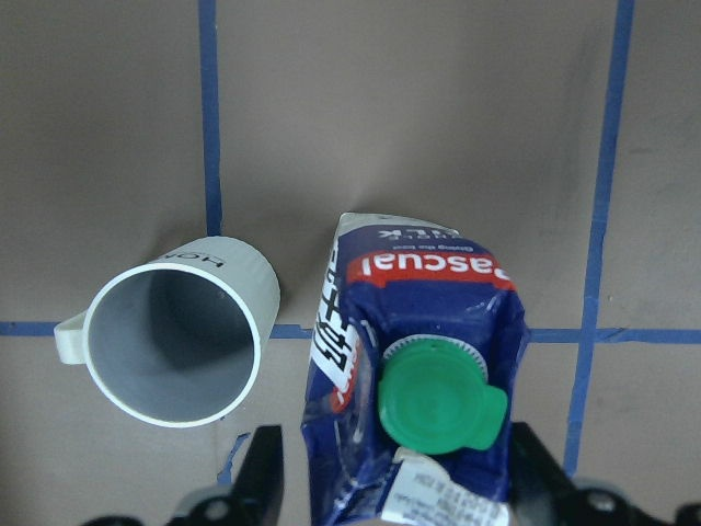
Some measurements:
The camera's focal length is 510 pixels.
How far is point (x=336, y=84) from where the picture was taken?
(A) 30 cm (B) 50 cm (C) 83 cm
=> (A)
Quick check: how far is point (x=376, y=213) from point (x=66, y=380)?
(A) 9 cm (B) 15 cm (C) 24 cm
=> (C)
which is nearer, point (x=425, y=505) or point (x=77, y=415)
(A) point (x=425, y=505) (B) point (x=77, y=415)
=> (A)
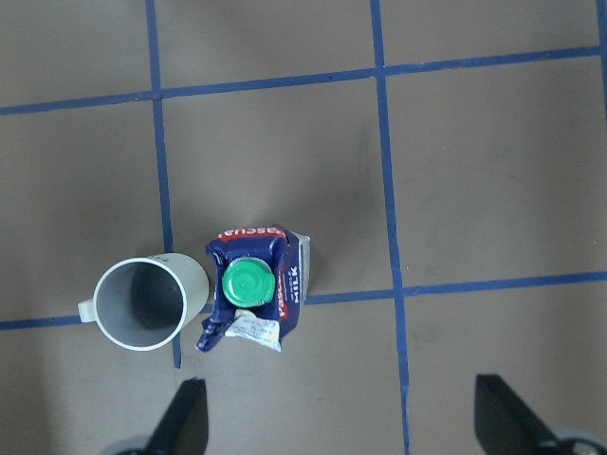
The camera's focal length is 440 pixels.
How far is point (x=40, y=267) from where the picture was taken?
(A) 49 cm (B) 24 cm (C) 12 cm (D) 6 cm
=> (A)
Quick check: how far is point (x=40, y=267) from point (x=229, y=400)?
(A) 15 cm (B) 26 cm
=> (B)
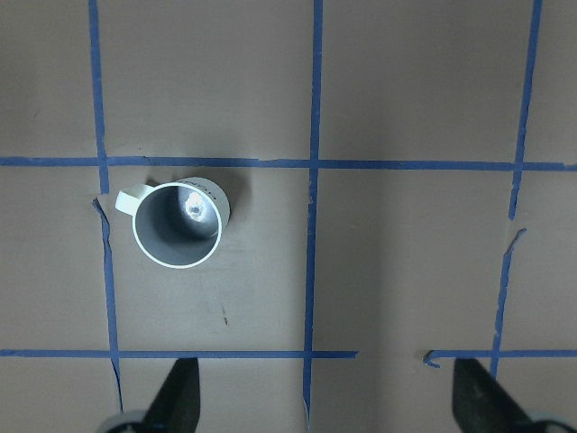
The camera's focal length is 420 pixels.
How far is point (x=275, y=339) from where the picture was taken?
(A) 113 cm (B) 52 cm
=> (B)
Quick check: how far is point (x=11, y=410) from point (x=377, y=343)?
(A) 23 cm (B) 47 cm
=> (B)
